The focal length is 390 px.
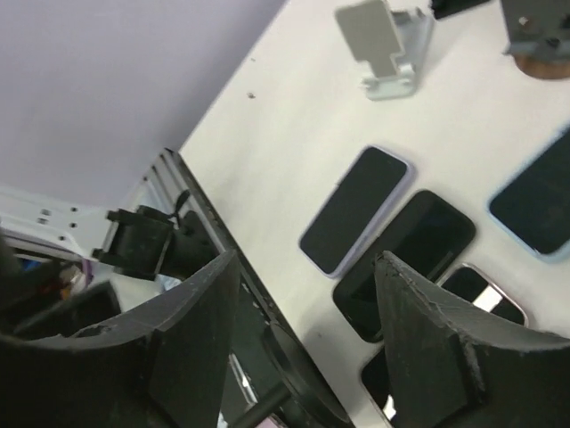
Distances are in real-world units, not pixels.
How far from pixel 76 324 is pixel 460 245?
0.296m

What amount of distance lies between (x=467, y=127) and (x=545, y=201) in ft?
0.373

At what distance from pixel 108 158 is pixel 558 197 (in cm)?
72.8

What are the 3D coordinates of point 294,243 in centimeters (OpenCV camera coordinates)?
(1.3, 3.7, 47.5)

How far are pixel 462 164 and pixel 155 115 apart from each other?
0.587 meters

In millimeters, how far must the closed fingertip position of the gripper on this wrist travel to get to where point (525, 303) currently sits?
237

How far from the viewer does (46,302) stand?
0.785 feet

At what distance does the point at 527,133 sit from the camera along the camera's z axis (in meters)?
0.334

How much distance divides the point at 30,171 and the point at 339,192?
1.888ft

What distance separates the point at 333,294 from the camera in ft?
1.325

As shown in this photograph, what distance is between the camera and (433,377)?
0.255 ft

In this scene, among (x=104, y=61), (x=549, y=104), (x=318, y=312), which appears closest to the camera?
(x=549, y=104)

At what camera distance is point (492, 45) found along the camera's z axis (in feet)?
1.273

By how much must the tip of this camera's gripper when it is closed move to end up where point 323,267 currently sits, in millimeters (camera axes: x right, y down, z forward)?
(35, 42, 271)

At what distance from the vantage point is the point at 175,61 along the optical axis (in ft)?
2.336

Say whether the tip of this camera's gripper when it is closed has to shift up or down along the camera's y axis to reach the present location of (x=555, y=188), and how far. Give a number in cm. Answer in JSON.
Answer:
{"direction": "up", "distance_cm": 3.8}

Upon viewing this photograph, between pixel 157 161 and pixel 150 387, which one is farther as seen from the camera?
pixel 157 161

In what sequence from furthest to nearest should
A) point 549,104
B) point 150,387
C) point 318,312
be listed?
1. point 318,312
2. point 549,104
3. point 150,387

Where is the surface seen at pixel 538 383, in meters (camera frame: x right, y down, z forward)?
(0.032, 0.022, 0.046)

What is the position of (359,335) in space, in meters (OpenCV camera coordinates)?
(0.074, 0.121, 0.377)

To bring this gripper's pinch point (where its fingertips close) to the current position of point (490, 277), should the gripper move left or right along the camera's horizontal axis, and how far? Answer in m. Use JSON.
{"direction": "right", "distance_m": 0.166}

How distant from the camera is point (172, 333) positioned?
7.9cm

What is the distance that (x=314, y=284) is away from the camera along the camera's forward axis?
43.3 cm

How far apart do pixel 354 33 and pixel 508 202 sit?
0.244 metres

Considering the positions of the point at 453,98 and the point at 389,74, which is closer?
the point at 453,98

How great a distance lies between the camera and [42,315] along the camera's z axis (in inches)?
8.42

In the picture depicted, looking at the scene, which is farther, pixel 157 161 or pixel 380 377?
pixel 157 161
